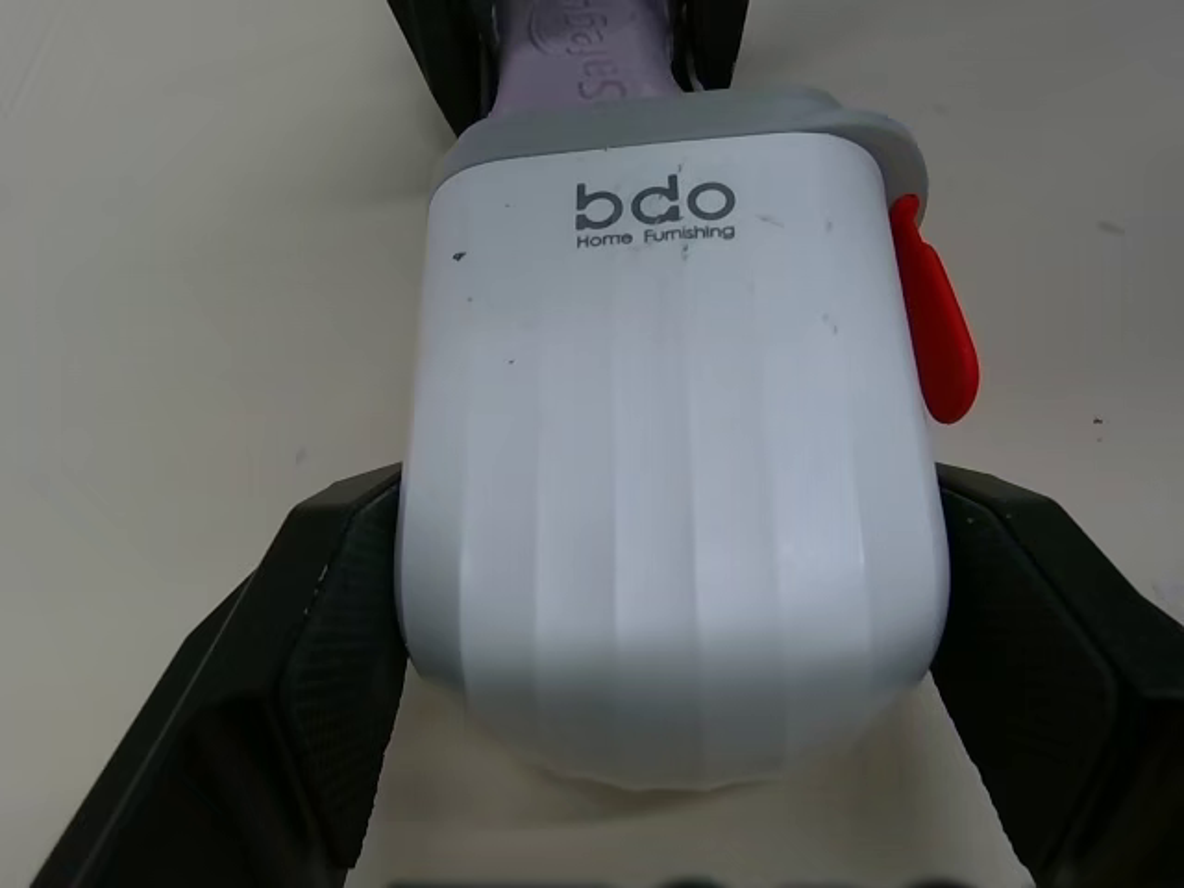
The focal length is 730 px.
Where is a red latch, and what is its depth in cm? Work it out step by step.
Pixel: (944, 346)
Edges: (913, 195), (958, 418)
Apparent size = sqrt((958 - 913)^2 + (418 - 195)^2) = 227 px
Actual size: about 3.3 cm
Depth = focal length * actual size / apparent size = 730 * 3.3 / 227 = 10.6 cm
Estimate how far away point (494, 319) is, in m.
0.086
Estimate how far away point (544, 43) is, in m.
0.139
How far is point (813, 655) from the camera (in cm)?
6.8
